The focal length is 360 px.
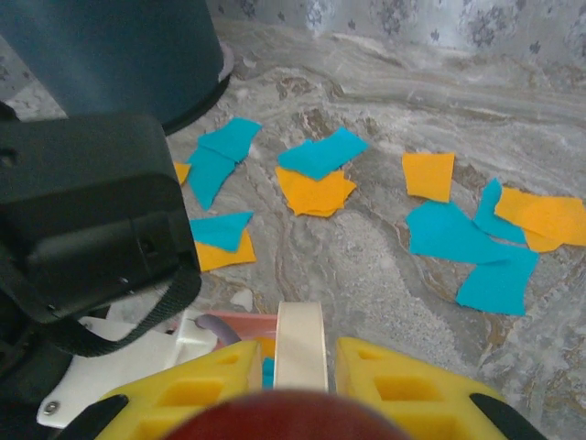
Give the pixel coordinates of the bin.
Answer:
[110, 55]

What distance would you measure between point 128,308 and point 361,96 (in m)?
0.35

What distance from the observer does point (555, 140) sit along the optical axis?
1.167ft

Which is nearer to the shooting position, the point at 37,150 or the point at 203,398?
the point at 203,398

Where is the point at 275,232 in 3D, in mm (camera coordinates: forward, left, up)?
(342, 18, -11)

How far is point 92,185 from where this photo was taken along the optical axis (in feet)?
0.33

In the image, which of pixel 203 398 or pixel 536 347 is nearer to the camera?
pixel 203 398

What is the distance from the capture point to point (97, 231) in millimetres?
108

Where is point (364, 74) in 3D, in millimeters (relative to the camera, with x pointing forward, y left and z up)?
(459, -91, 188)

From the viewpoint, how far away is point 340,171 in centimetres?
37.1

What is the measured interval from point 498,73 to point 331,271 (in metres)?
0.33

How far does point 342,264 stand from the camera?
0.31 meters

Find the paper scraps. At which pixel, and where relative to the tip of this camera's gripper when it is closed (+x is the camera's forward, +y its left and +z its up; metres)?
[317,174], offset (0.280, -0.023, 0.083)

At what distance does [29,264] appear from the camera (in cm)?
10.1

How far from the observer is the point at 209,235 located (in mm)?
351

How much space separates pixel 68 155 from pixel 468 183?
33.4 centimetres

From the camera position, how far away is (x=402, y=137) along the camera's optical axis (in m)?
0.39

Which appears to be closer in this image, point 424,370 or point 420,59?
point 424,370

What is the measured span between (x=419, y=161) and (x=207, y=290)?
244 mm

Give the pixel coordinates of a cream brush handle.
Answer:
[300, 335]
